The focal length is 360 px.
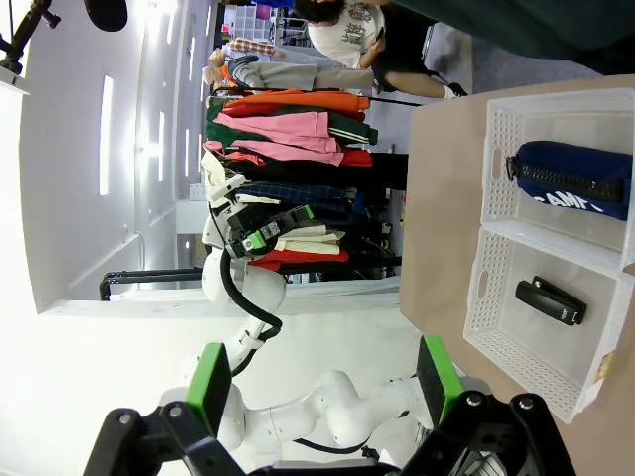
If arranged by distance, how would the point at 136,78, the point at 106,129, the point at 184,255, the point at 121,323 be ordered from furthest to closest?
the point at 184,255 → the point at 136,78 → the point at 106,129 → the point at 121,323

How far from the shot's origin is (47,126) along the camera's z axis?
1672 mm

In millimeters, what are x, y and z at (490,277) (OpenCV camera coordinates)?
(307, 61, 593)

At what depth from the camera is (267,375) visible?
78.57 inches

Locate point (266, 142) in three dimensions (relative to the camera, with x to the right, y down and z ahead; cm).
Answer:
(-26.2, -50.3, 174.0)

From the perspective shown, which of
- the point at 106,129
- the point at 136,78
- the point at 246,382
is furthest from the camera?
the point at 136,78

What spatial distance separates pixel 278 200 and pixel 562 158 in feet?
5.07

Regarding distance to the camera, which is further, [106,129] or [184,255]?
[184,255]

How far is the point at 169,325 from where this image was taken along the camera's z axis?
1.71m

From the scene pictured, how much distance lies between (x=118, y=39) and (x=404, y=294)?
11.086 feet

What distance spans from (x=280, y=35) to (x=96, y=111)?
560.3 cm

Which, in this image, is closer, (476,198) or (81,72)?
(476,198)

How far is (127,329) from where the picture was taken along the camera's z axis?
1679 mm

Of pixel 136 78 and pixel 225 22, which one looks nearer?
pixel 136 78

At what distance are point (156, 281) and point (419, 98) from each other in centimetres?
214.0

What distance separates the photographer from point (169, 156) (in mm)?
5015

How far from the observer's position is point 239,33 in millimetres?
6819

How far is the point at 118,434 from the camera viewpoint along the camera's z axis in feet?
0.27

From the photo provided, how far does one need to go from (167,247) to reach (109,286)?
3.16m

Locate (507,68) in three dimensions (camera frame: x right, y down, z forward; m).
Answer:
(0.963, -0.890, 1.513)

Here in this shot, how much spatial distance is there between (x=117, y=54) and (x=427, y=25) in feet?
9.00

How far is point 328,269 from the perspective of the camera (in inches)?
89.05

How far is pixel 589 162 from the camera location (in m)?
0.36
